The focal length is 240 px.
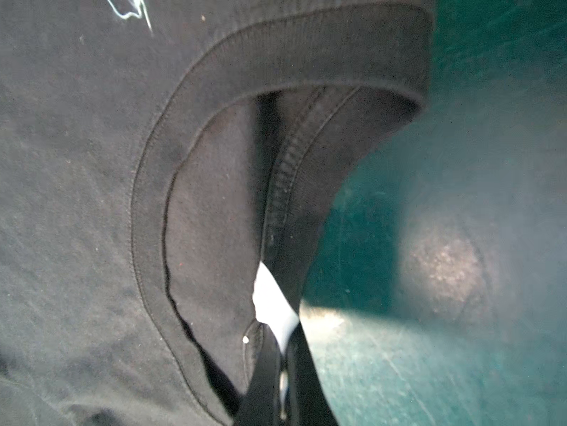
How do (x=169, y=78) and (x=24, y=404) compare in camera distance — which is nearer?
(x=169, y=78)

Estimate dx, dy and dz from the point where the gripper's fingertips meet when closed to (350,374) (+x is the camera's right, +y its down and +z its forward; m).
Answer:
(0.036, 0.021, 0.016)

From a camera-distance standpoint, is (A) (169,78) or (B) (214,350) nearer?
(A) (169,78)

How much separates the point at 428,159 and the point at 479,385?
0.09 meters

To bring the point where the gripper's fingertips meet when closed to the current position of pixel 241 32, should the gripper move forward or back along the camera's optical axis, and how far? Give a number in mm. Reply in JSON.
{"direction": "back", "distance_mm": 24}

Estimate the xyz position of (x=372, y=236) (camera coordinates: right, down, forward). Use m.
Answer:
(0.034, 0.008, 0.093)

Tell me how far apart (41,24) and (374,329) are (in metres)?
0.18

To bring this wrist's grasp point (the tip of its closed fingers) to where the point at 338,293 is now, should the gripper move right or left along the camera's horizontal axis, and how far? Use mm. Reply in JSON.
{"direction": "right", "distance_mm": 29}

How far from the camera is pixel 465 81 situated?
0.242ft

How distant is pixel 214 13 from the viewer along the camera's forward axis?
0.07m

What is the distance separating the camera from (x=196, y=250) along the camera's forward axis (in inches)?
4.06

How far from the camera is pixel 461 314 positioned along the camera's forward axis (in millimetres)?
93

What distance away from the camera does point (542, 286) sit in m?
0.08

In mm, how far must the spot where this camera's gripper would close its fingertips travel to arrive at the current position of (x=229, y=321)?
24

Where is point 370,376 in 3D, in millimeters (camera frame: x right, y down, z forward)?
(38, 67, 109)

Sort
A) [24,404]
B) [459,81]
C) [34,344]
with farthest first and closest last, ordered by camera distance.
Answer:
1. [24,404]
2. [34,344]
3. [459,81]

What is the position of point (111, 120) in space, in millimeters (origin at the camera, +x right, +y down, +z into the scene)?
(-72, -36, 95)

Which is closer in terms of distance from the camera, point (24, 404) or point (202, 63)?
point (202, 63)

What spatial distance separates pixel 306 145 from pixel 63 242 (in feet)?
0.46

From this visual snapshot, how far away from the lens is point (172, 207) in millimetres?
98

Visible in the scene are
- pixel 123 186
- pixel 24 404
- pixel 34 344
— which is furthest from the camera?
pixel 24 404

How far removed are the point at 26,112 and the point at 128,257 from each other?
0.08 m

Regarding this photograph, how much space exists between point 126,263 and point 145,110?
71 millimetres

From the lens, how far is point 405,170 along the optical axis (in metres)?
0.08

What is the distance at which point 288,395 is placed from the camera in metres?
0.07

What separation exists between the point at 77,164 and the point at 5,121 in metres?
0.05

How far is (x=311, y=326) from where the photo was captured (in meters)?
0.11
